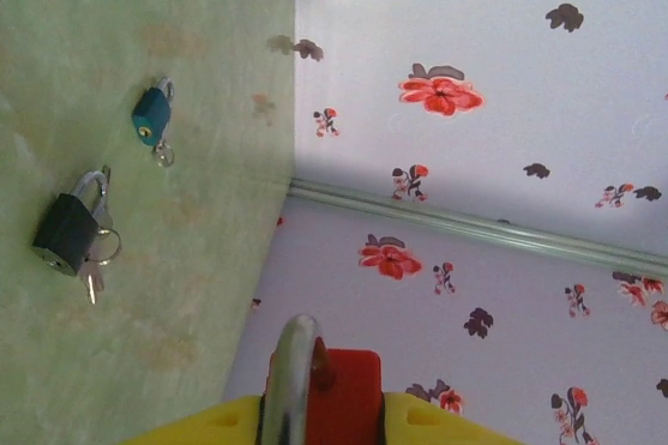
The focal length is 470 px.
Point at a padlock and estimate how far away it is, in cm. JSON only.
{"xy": [68, 228], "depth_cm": 21.1}
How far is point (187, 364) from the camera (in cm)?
48.5
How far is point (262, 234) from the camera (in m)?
0.73
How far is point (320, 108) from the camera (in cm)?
74.7
